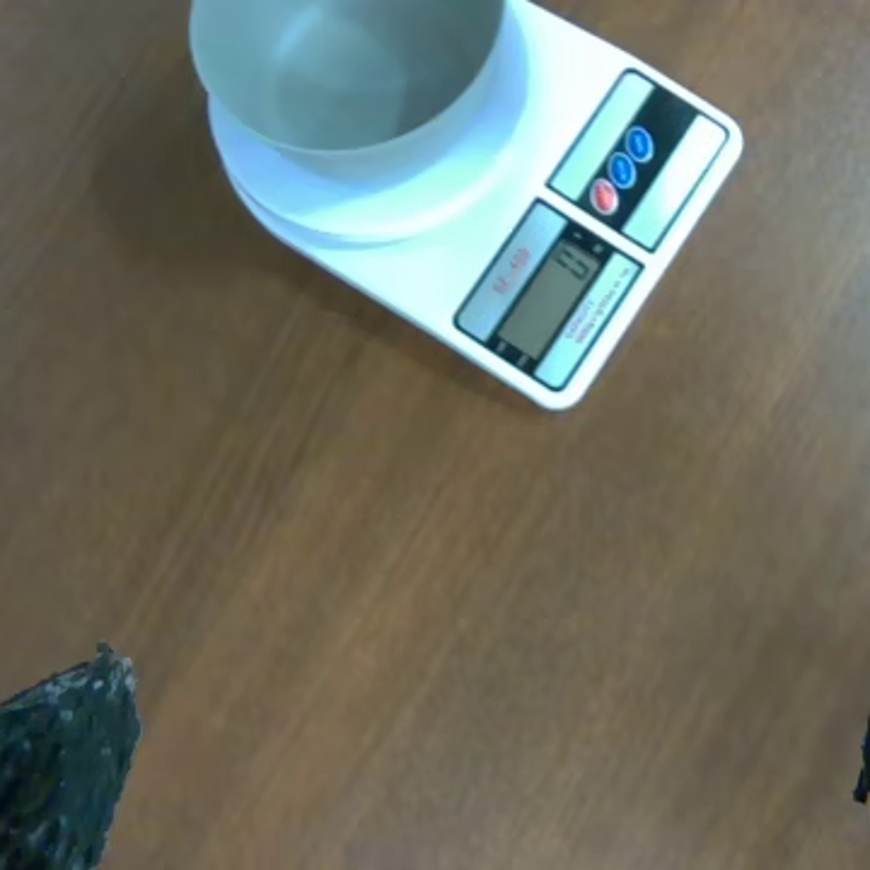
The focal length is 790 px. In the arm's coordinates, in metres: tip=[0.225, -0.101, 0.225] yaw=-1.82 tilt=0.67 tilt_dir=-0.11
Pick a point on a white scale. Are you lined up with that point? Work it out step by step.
White scale: at (508, 242)
Where the gripper would land if lowered vertically: (571, 632)
Error right in the image ≈ -0.026 m
Error up in the image ≈ 0.163 m
Image right, in the arm's axes = (cos(yaw), sin(yaw)) = (cos(-1.82), sin(-1.82)) = (-0.247, -0.969)
Image up, in the arm's axes = (-sin(yaw), cos(yaw)) = (0.969, -0.247)
Move = error right × image right + error up × image up = -0.026 × (-0.247, -0.969) + 0.163 × (0.969, -0.247) = (0.164, -0.015) m
Target = tip + move = (0.225, -0.101) + (0.164, -0.015) = (0.389, -0.116) m
Length of the move = √(0.164² + (-0.015)²) = 0.165 m
Lined up (within 0.02 m)? 0.165 ≥ 0.02, so no
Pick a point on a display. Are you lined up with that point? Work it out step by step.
Display: at (557, 286)
Where the gripper would land if lowered vertically: (571, 632)
Error right in the image ≈ -0.006 m
Error up in the image ≈ 0.144 m
Image right, in the arm's axes = (cos(yaw), sin(yaw)) = (cos(-1.82), sin(-1.82)) = (-0.247, -0.969)
Image up, in the arm's axes = (-sin(yaw), cos(yaw)) = (0.969, -0.247)
Move = error right × image right + error up × image up = -0.006 × (-0.247, -0.969) + 0.144 × (0.969, -0.247) = (0.141, -0.030) m
Target = tip + move = (0.225, -0.101) + (0.141, -0.030) = (0.366, -0.131) m
Length of the move = √(0.141² + (-0.030)²) = 0.144 m
Lined up (within 0.02 m)? 0.144 ≥ 0.02, so no
